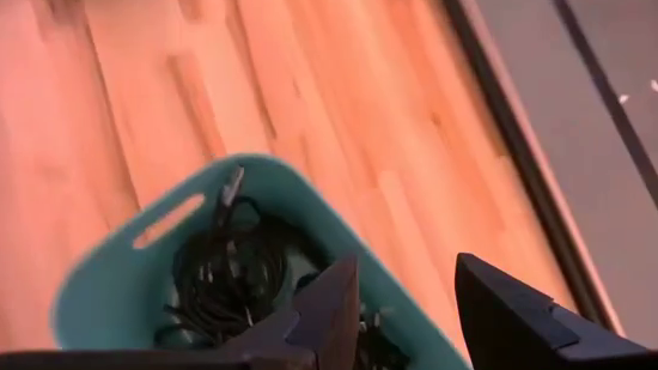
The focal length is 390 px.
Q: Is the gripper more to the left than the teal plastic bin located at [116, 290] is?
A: Nope
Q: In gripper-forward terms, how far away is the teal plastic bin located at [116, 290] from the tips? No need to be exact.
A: 6 in.
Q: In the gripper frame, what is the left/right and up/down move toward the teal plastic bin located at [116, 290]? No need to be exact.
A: Left: 8 in / down: 4 in.
